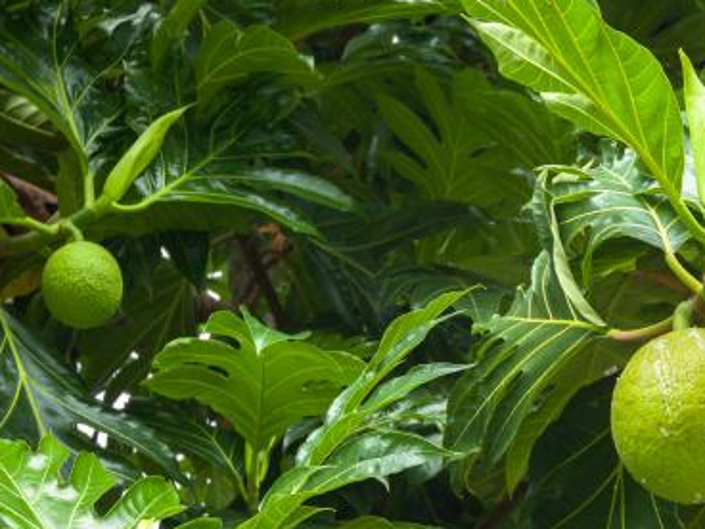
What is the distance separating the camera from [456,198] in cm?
214

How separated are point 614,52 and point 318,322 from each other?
0.84 metres

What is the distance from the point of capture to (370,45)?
6.52 feet

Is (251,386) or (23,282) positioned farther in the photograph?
(23,282)

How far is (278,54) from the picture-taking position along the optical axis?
68.9 inches

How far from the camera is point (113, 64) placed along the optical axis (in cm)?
179

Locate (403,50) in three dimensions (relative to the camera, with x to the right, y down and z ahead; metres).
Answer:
(0.06, -0.24, 2.00)

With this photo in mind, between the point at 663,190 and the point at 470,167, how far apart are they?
743 millimetres

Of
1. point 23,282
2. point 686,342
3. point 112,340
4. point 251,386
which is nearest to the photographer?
point 686,342

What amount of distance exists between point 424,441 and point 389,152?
0.88 metres

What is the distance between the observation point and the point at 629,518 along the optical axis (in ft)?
4.98

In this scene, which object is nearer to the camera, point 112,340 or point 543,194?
point 543,194

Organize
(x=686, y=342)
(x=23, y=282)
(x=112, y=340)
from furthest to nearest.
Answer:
(x=112, y=340) → (x=23, y=282) → (x=686, y=342)

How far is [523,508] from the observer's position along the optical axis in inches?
62.7

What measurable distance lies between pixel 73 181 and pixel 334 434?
23.9 inches

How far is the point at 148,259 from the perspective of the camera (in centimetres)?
193

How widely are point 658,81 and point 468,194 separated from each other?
0.85m

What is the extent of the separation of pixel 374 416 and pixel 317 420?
25cm

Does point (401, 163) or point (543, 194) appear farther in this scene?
point (401, 163)

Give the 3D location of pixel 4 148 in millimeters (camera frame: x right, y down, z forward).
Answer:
(-387, -129, 2051)

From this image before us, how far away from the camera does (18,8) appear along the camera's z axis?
1819 millimetres

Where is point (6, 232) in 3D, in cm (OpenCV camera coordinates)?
(-33, -3, 177)

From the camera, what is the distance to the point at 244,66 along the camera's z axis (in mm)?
1764
